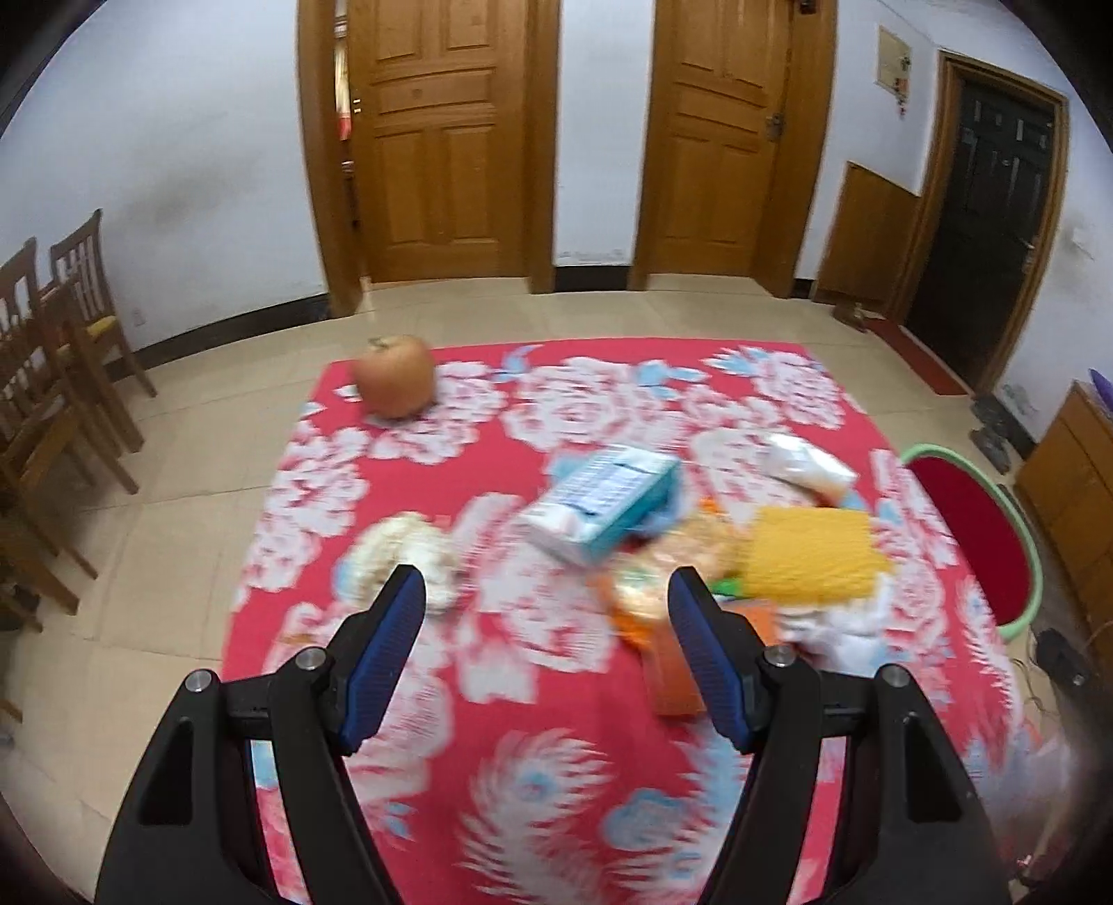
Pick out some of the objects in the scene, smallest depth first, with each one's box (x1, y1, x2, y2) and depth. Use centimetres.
1. orange box: [642, 601, 778, 717], 16.4 cm
2. white crumpled cloth: [776, 573, 892, 677], 16.8 cm
3. yellow cloth: [742, 507, 890, 604], 19.1 cm
4. blue and white box: [520, 446, 680, 567], 22.9 cm
5. brown round fruit: [351, 336, 435, 419], 29.7 cm

